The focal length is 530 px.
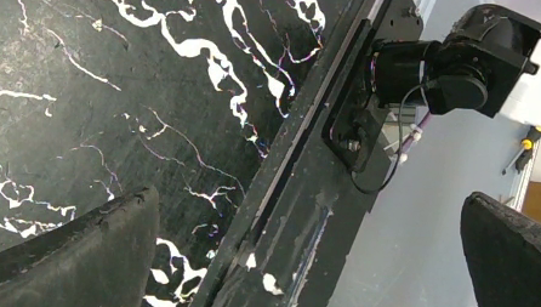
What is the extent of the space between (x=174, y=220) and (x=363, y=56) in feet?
0.810

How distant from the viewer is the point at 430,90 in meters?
0.444

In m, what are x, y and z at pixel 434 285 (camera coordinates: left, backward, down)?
(-0.213, -0.667, 0.171)

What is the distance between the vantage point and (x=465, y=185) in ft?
2.346

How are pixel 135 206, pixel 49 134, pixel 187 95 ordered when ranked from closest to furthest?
pixel 135 206 < pixel 49 134 < pixel 187 95

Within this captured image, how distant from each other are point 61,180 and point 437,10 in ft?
1.576

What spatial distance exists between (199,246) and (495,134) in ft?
1.922

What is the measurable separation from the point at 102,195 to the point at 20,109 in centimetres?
6.8

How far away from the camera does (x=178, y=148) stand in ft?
1.149

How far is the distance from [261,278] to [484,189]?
0.480 metres

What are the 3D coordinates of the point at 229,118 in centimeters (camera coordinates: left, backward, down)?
(2.8, -38.1, -2.5)

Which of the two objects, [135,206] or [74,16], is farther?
[74,16]

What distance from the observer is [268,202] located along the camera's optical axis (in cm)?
42.4

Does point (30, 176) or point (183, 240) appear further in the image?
point (183, 240)

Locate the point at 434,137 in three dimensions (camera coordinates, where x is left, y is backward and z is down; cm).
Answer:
(-20.2, -62.8, -1.9)

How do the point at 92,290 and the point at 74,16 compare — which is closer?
the point at 92,290

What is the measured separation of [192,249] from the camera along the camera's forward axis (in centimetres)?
36.6

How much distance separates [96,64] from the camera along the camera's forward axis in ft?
0.993

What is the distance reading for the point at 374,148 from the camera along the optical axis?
522 millimetres

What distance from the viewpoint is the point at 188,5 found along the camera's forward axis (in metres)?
0.345

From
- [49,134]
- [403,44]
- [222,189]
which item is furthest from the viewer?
[403,44]

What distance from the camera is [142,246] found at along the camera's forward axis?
0.459ft

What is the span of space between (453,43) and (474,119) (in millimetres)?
337
